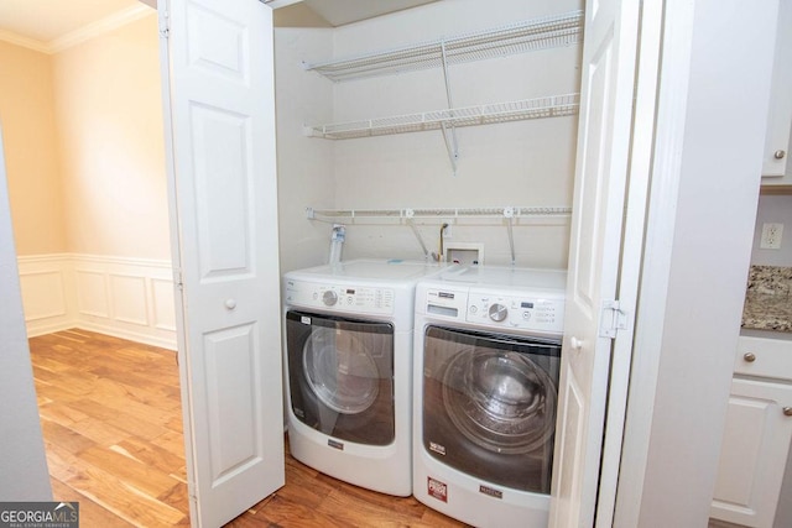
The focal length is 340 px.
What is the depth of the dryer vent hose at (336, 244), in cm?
224.6
